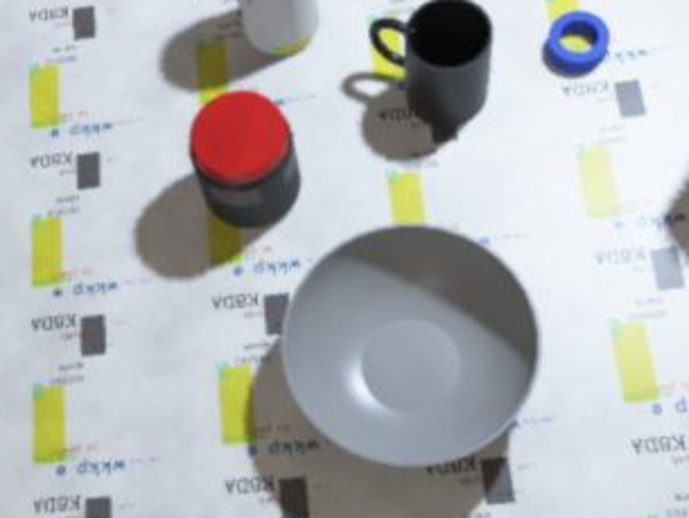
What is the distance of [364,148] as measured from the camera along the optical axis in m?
1.09

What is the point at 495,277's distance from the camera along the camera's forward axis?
3.260 ft

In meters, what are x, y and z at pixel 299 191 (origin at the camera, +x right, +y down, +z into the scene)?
(-0.039, -0.057, 1.073)

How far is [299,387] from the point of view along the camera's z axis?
96.3 centimetres

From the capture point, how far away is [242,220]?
105.0cm

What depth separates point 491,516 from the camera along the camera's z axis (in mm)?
965

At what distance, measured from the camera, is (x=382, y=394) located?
1.00m

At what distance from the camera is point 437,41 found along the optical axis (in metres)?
1.10

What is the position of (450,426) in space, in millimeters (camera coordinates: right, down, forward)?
(81, 129, 983)

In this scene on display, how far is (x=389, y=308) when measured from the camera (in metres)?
1.03

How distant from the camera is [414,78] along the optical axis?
1.05m
